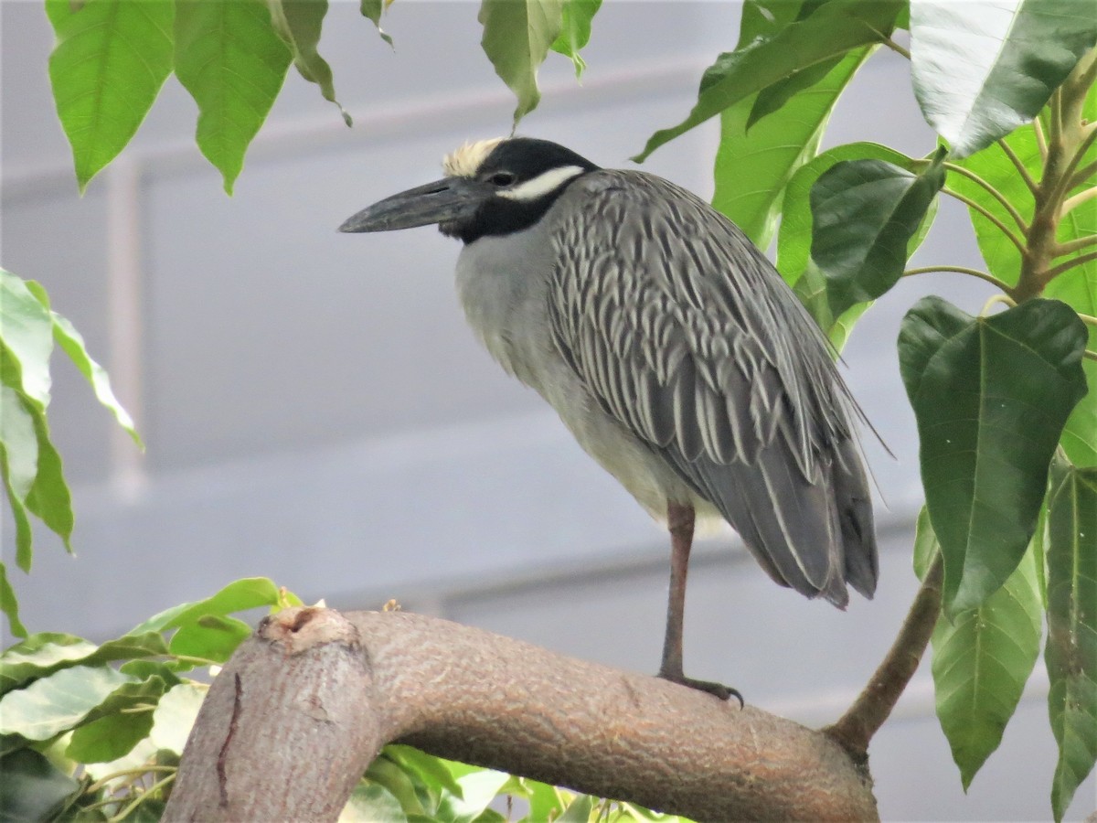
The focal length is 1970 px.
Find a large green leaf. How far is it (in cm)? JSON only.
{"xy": [988, 429], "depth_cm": 89.3}
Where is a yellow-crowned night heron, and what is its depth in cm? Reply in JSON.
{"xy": [660, 357], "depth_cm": 112.7}
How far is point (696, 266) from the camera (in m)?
1.144
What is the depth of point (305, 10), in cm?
81.3
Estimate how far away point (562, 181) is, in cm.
123.3
